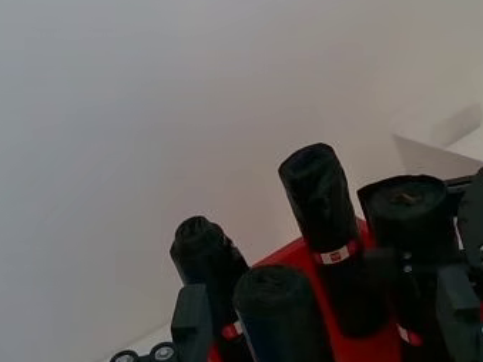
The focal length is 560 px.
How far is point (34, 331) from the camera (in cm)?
48.6
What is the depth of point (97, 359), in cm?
52.1
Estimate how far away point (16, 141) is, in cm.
45.1
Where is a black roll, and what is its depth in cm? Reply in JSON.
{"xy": [277, 307], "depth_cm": 27.2}
